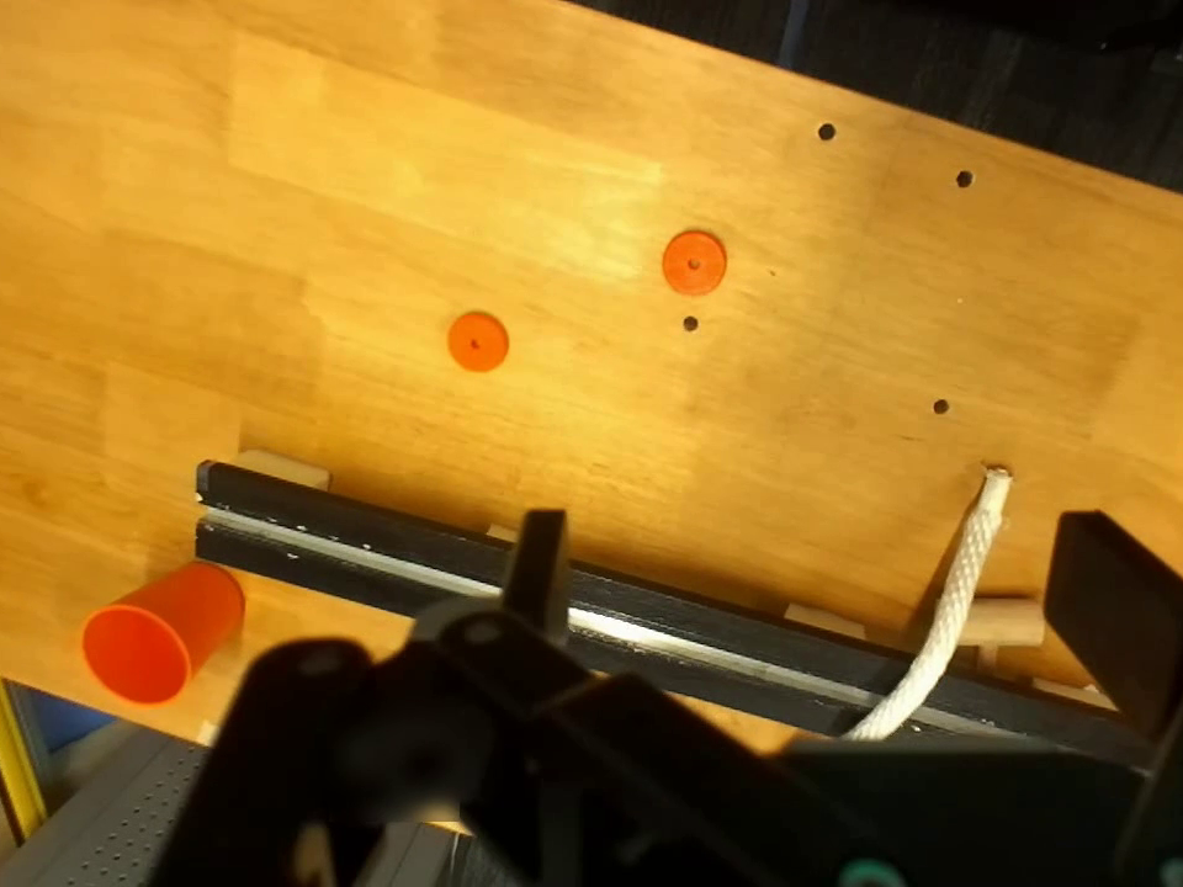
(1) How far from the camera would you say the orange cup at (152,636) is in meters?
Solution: ~0.62 meters
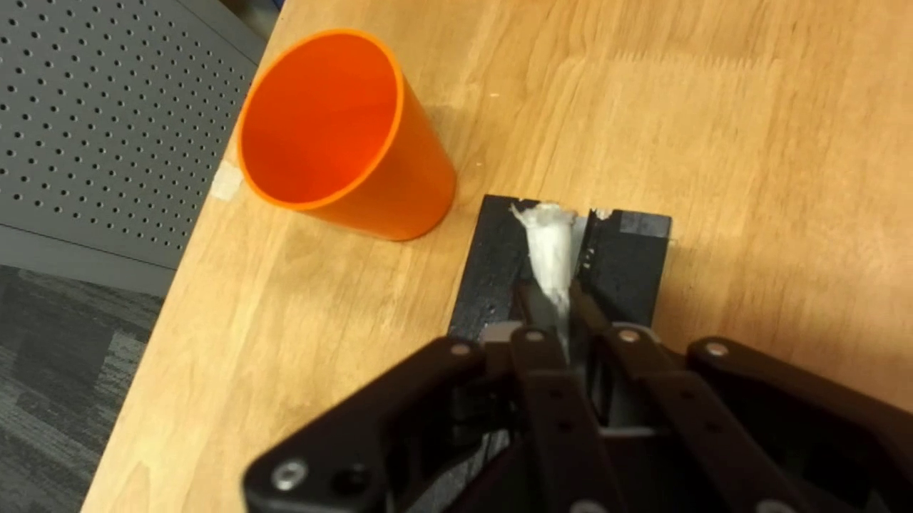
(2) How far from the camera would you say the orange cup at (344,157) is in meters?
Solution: ~0.27 meters
